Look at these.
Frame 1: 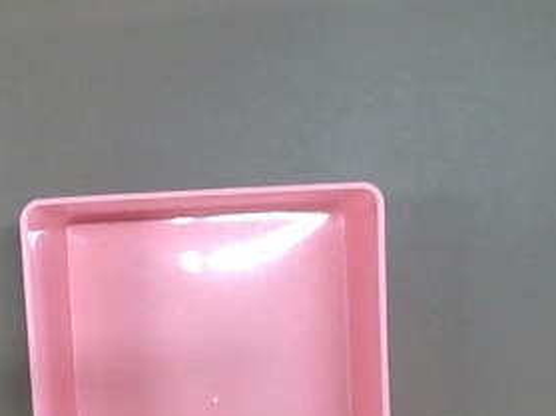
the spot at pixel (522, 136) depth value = 0.62m
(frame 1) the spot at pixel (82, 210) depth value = 0.55m
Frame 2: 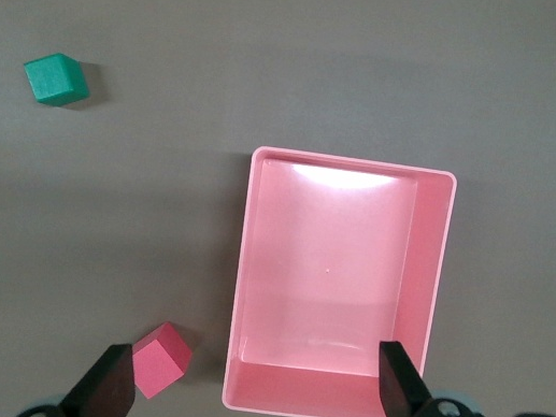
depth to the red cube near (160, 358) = 0.54m
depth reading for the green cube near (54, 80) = 0.51m
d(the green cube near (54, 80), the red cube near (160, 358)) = 0.37m
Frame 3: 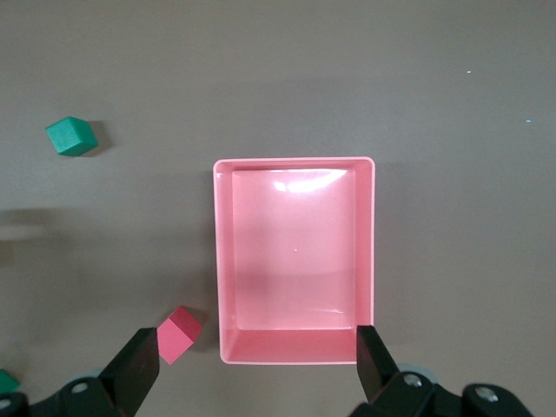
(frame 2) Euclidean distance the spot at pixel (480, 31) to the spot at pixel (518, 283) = 0.36m
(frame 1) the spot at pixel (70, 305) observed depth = 0.59m
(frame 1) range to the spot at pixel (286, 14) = 0.62m
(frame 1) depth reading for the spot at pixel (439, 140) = 0.62m
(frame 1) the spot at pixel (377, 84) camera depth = 0.62m
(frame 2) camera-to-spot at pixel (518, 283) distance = 0.59m
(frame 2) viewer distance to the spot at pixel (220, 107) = 0.56m
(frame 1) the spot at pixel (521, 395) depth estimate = 0.61m
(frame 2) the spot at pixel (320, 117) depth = 0.56m
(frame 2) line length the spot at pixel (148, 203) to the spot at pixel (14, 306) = 0.24m
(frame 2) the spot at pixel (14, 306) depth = 0.59m
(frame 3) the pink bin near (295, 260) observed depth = 0.61m
